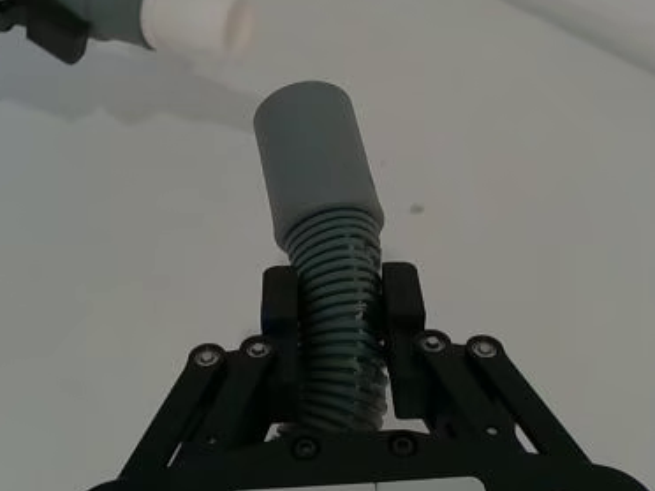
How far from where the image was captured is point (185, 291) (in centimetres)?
26.7

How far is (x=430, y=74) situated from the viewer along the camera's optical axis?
336mm

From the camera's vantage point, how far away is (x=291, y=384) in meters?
0.149

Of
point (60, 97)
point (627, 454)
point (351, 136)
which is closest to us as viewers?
point (351, 136)

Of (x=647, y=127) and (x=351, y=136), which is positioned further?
(x=647, y=127)

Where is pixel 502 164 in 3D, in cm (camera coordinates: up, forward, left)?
(3.6, 30.7, -7.7)

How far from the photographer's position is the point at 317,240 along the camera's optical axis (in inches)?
6.52

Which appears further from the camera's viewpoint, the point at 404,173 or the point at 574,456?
the point at 404,173

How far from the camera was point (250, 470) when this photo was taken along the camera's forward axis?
0.373ft

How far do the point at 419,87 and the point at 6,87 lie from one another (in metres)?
0.198

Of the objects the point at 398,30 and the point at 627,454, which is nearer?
the point at 627,454

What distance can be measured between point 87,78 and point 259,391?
9.25 inches

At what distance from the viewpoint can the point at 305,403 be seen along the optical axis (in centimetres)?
15.5

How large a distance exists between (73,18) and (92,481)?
148mm

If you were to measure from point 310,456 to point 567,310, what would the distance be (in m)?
0.178

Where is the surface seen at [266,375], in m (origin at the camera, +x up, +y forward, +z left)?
(-0.028, 0.149, 0.013)

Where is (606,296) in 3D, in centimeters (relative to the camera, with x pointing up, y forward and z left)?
(-2.0, 27.2, -10.9)

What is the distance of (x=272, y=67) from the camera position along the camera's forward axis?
1.100ft

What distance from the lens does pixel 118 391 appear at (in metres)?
0.244

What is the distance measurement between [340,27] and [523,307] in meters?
0.175

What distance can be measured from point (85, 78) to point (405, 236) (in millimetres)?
172

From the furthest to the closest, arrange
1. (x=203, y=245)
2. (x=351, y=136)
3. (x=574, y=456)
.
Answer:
(x=203, y=245)
(x=351, y=136)
(x=574, y=456)

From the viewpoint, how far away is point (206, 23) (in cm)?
19.9
